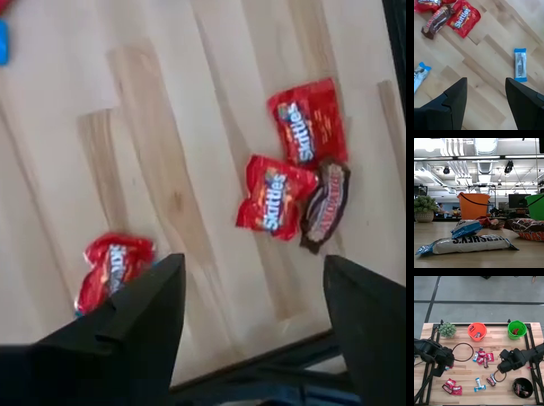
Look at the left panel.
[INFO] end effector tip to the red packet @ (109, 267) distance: 0.239 metres
